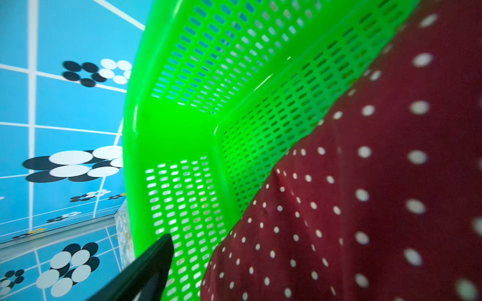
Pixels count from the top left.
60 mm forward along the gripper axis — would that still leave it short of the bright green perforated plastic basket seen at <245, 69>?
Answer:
yes
